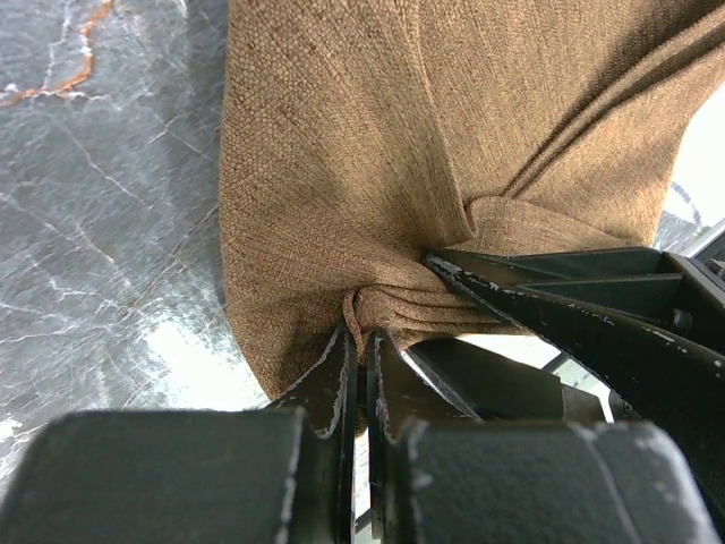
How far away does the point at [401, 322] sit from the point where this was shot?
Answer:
14.8 cm
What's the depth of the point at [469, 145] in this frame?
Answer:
14.8 cm
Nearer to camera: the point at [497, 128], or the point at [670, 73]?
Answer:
the point at [497, 128]
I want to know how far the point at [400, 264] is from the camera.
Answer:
14.7 cm
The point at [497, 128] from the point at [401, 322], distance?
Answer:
7.4 cm
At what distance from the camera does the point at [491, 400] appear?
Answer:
14.0 cm
